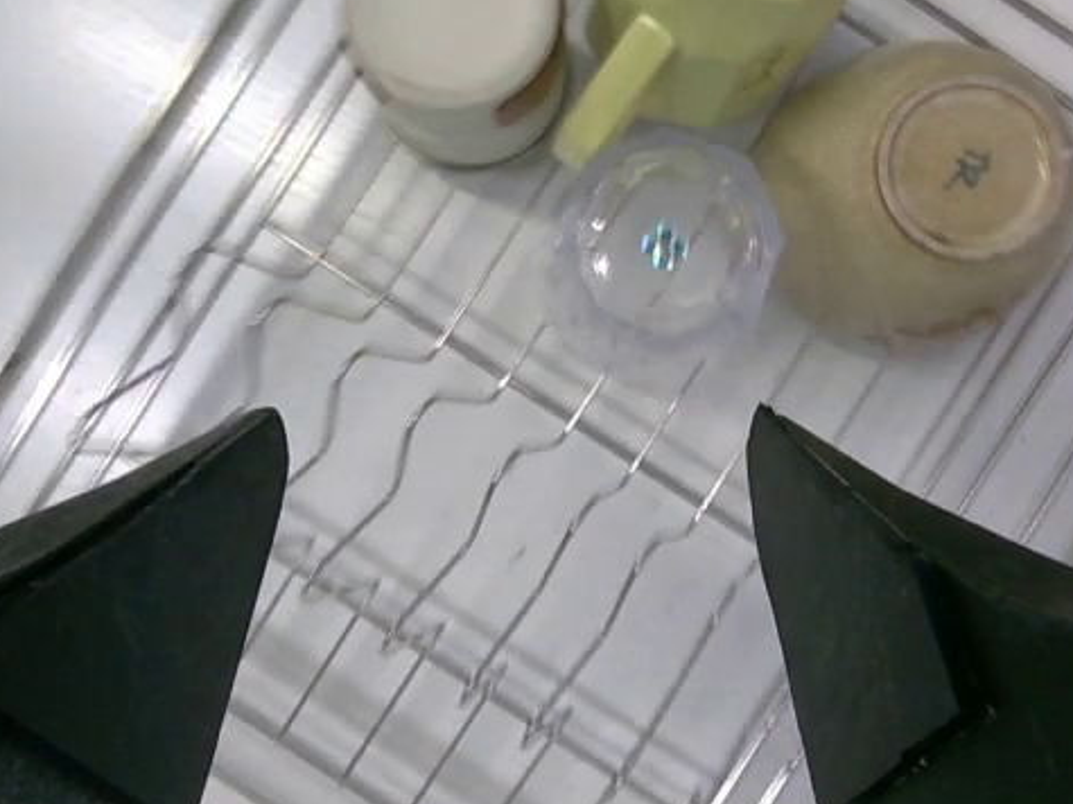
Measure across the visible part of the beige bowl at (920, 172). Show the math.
Physical span ≈ 9.4 cm
Edges: (897, 48), (944, 333)
Span in pixels = √((944 − 897)² + (333 − 48)²) = 289 px
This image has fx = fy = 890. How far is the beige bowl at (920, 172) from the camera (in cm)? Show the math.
Distance from the camera = focal length × physical span / span in pixels = 890 × 9.4 / 289 = 28.9 cm
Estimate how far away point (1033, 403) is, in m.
0.359
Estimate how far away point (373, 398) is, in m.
0.362
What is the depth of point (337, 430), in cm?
36.3
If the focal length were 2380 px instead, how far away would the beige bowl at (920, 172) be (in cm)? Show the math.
Distance from the camera = focal length × physical span / span in pixels = 2380 × 9.4 / 289 = 77.4 cm
